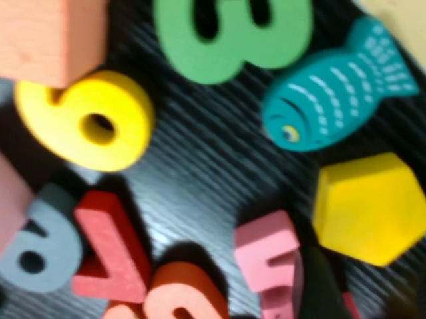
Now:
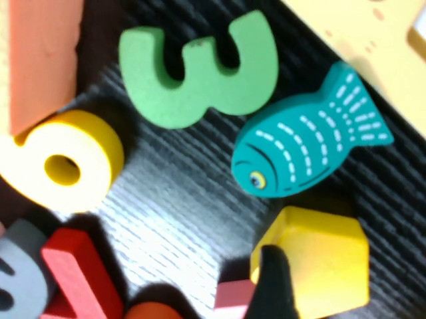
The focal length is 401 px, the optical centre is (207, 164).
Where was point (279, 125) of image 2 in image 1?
[311, 77]
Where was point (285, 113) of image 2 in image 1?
[316, 66]
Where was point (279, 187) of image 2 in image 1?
[310, 140]
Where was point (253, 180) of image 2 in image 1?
[286, 134]
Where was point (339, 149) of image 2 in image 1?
[369, 101]
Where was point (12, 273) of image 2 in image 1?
[46, 235]
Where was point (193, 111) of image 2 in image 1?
[228, 65]
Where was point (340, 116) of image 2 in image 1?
[369, 67]
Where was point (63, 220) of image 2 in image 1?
[91, 182]
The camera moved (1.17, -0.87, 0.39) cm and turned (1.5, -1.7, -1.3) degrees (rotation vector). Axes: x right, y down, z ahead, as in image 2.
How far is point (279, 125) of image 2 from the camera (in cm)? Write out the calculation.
Same point in image 1: (311, 77)
Lens distortion: small
Corrected for the turn = (311, 77) rotated by (-1.5, 1.7, 1.3) degrees = (325, 90)
Parallax in x = 325 − 279 = 46 px
Pixels from centre = 325 − 207 = 118 px
Depth = (focal length × move right − pixels from centre × move ahead) ÷ parallax = (401 × 1.17 − 118 × 0.39) ÷ 46 = (469.17 − 46.02) ÷ 46 = 423.15 ÷ 46 = 9.2 cm
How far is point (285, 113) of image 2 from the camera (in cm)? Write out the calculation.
Same point in image 1: (316, 66)
Lens distortion: small
Corrected for the turn = (316, 66) rotated by (-1.5, 1.7, 1.3) degrees = (330, 79)
Parallax in x = 330 − 285 = 45 px
Pixels from centre = 330 − 207 = 123 px
Depth = (focal length × move right − pixels from centre × move ahead) ÷ parallax = (401 × 1.17 − 123 × 0.39) ÷ 45 = (469.17 − 47.97) ÷ 45 = 421.2 ÷ 45 = 9.4 cm
